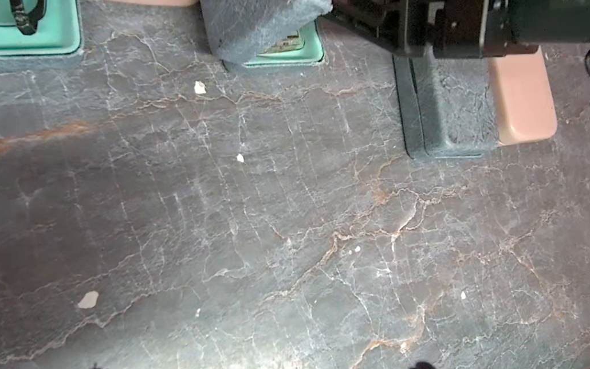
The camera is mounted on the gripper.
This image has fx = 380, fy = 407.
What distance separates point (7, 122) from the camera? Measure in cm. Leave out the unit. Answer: 16.2
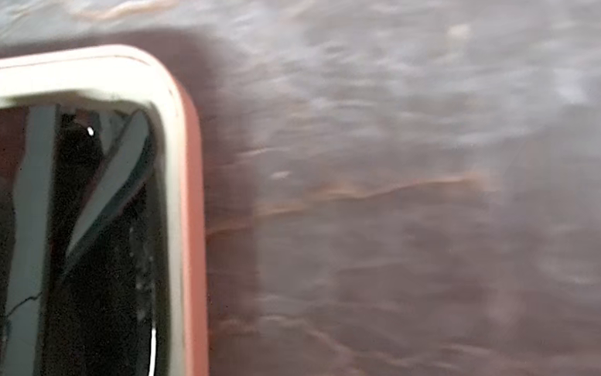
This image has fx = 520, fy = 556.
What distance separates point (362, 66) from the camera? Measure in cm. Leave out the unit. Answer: 11.8
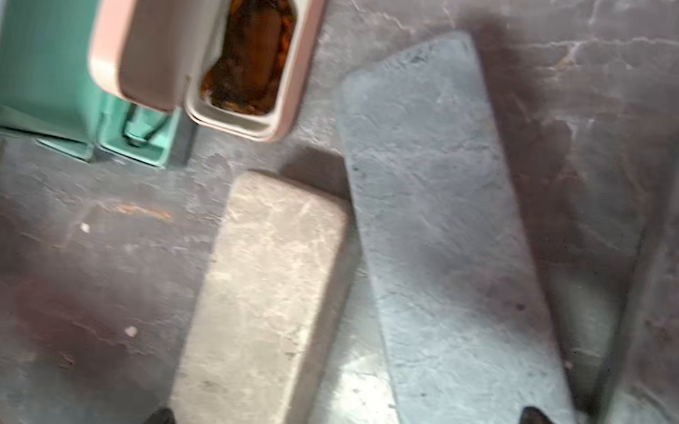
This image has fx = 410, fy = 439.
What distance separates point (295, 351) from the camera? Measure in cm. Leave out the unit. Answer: 19.2
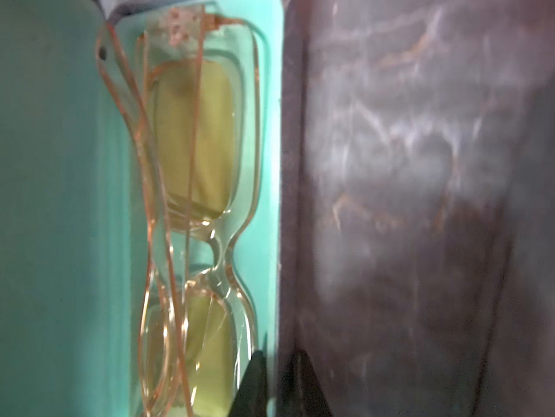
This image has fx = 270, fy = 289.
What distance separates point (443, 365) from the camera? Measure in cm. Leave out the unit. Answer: 8.3
